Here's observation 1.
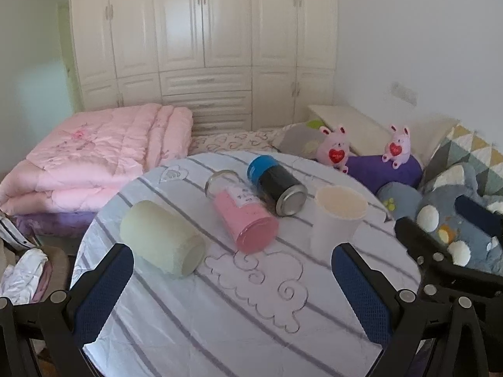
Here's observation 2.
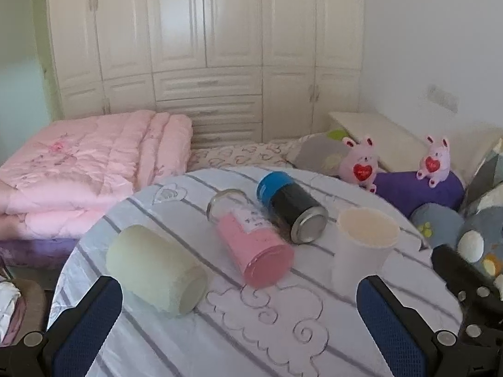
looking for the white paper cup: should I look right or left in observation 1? right
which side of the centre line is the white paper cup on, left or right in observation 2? right
